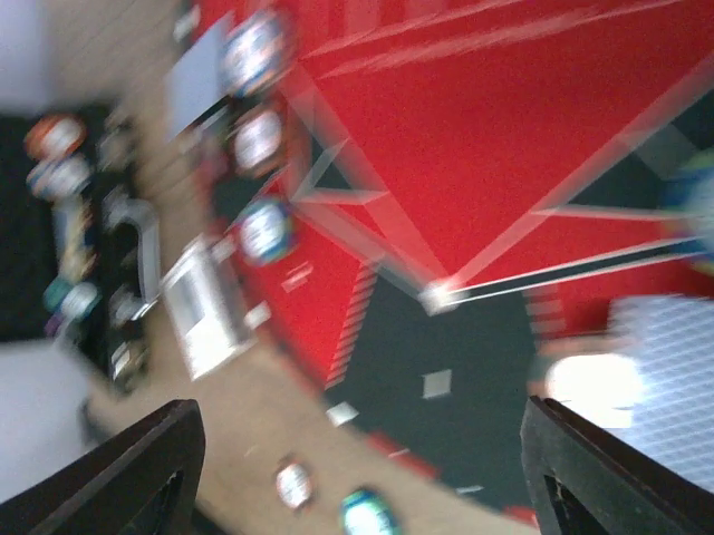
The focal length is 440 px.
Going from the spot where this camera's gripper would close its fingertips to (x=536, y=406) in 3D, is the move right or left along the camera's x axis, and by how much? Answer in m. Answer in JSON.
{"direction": "right", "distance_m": 0.036}

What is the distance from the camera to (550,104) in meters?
0.16

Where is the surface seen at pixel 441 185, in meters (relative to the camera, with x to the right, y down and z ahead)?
(0.039, -0.037, 0.198)

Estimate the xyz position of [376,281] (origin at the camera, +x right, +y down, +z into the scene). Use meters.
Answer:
(0.012, 0.007, 0.231)

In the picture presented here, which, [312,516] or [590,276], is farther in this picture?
[312,516]

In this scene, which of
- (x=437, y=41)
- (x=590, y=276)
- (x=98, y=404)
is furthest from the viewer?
(x=98, y=404)

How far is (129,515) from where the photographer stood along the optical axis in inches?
2.69

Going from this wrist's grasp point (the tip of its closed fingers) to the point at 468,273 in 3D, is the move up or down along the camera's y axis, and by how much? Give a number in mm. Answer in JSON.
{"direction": "up", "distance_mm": 32}

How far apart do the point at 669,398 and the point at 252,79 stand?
250 mm

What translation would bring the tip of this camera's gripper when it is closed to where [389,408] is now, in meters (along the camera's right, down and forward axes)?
(0.017, 0.042, 0.141)

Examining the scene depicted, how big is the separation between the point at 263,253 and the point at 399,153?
111 millimetres

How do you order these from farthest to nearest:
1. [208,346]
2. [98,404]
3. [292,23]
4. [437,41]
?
[98,404] → [208,346] → [292,23] → [437,41]

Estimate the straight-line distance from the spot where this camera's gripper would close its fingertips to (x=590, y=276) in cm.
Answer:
11.2

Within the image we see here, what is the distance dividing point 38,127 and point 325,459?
1.641 feet

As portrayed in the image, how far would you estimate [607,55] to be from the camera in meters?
0.15

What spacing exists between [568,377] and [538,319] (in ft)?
0.09

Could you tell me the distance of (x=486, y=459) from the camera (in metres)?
0.20

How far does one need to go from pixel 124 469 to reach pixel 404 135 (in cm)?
18.0

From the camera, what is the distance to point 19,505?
0.05 meters

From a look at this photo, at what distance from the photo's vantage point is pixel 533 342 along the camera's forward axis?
7.01 inches

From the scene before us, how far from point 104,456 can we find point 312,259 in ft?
0.66

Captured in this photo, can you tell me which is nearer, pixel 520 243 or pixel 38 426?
pixel 520 243

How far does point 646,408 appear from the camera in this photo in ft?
0.47

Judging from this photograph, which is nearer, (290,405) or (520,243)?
(520,243)

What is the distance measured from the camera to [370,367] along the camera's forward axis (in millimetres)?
242

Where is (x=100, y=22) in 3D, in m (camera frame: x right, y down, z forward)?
(-0.260, -0.251, 0.441)

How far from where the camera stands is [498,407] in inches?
7.57
